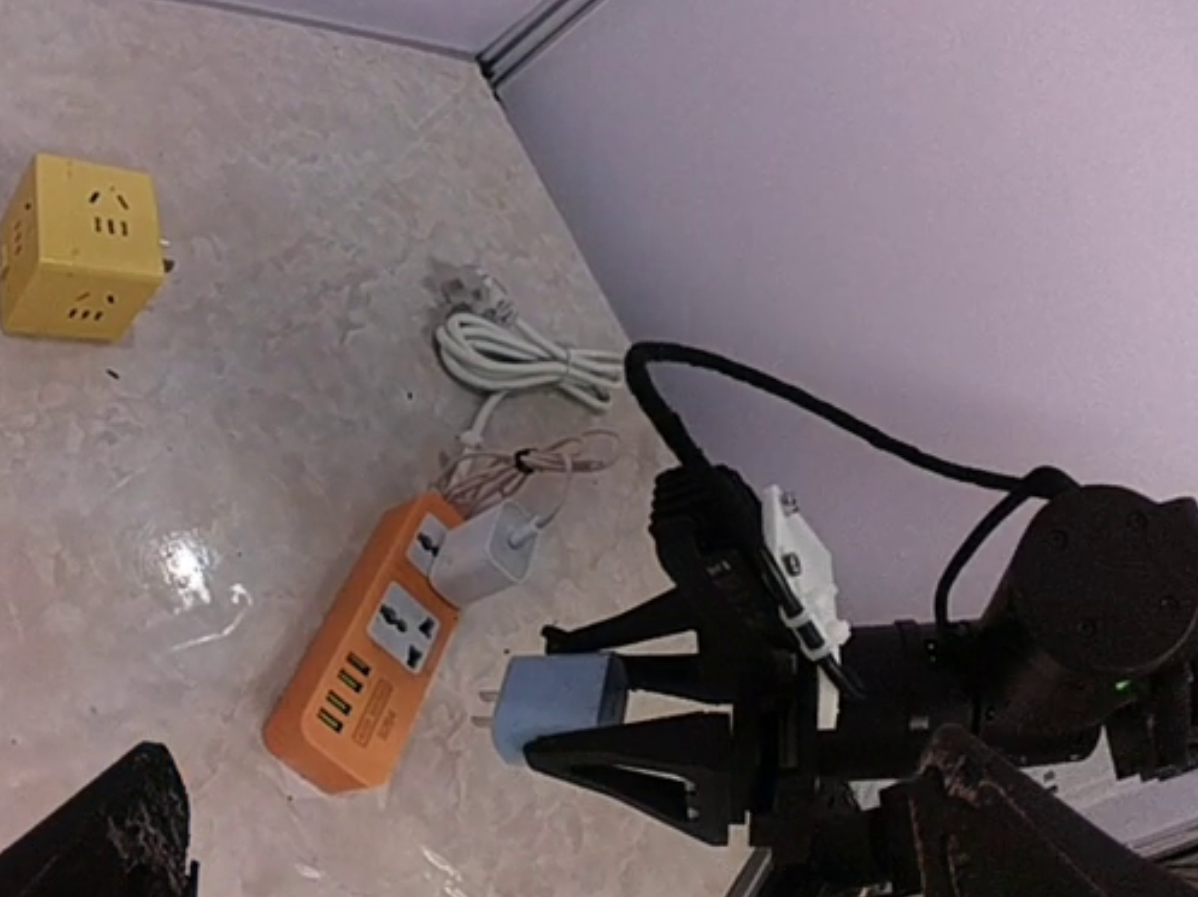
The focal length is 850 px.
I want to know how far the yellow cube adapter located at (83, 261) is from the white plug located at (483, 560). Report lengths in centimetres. 21.9 cm
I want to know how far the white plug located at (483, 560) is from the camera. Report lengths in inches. 15.2 in
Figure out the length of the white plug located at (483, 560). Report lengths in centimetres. 6.0 cm
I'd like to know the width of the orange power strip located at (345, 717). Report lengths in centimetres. 5.4 cm
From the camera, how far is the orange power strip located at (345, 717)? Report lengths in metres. 0.333 m
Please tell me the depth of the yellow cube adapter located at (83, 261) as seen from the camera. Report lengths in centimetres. 30.7 cm
